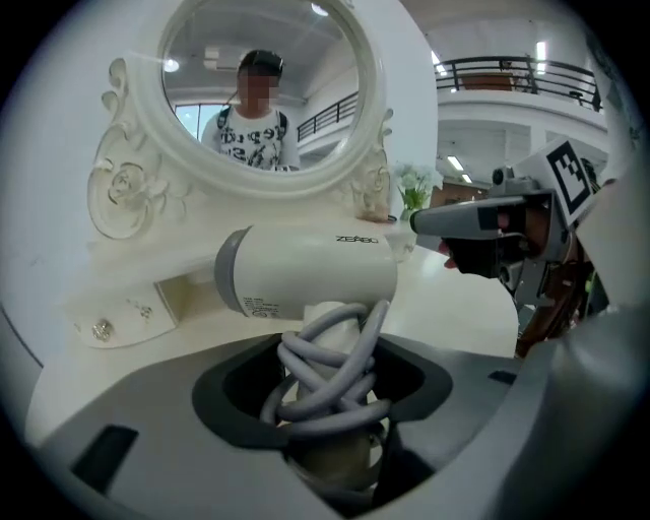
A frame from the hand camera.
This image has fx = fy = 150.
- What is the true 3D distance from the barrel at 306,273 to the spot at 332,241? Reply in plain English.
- The barrel at 306,273 and the spot at 332,241 sit about 0.025 m from each other.
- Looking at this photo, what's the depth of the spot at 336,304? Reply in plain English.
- The spot at 336,304 has a depth from the camera of 0.088 m.
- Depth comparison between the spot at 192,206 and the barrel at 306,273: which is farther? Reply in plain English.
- Between the spot at 192,206 and the barrel at 306,273, the greater distance from the camera belongs to the spot at 192,206.
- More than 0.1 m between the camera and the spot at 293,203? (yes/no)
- Yes.
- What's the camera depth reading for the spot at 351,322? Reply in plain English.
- Relative to the camera, the spot at 351,322 sits at a depth of 0.080 m.
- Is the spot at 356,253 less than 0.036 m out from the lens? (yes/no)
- No.
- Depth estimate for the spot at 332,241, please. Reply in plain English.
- In camera coordinates, the spot at 332,241 has a depth of 0.092 m.
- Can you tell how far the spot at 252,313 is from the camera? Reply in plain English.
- The picture puts the spot at 252,313 at a depth of 0.094 m.
